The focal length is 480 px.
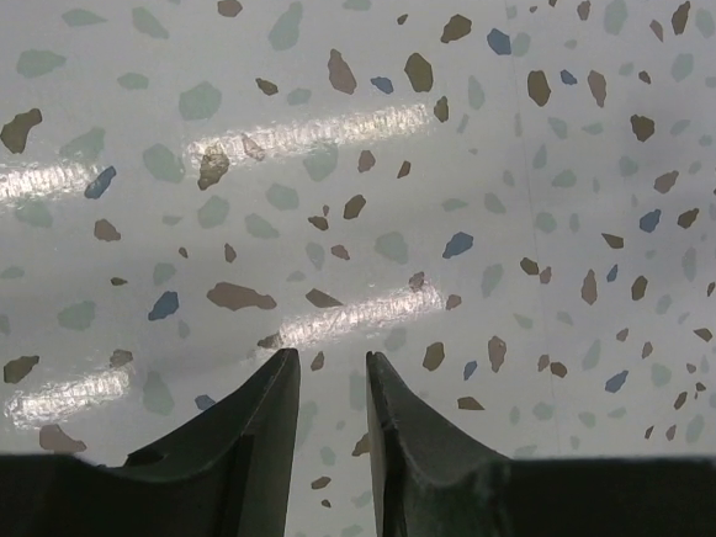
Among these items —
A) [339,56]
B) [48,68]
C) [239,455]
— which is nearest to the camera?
[239,455]

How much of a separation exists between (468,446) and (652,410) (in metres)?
0.30

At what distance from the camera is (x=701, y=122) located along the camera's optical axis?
301 millimetres

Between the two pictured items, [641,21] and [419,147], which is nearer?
[419,147]

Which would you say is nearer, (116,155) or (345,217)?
(116,155)

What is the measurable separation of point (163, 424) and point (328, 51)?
0.19 meters

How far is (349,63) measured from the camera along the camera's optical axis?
22.7 cm

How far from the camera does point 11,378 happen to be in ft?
0.64

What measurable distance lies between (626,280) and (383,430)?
0.26 m

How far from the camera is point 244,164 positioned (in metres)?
0.22

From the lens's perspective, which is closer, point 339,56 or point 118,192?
point 118,192

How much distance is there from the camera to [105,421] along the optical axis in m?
0.21

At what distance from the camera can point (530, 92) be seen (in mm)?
260

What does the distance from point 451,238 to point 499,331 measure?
62 millimetres

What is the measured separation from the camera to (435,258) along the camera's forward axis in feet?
0.82

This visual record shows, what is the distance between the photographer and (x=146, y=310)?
0.21 metres

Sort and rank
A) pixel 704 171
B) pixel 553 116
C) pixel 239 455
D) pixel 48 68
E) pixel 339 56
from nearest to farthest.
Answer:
pixel 239 455 → pixel 48 68 → pixel 339 56 → pixel 553 116 → pixel 704 171

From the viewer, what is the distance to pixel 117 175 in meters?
0.20

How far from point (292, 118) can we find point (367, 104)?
0.04 metres

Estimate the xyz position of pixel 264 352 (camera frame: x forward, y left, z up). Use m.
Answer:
(0.228, 0.045, -0.040)

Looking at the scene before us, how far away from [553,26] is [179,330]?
9.80 inches

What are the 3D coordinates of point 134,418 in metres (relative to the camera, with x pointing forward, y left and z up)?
(0.212, 0.100, -0.067)

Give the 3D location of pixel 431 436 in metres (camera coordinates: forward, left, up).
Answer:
(0.082, -0.013, -0.029)
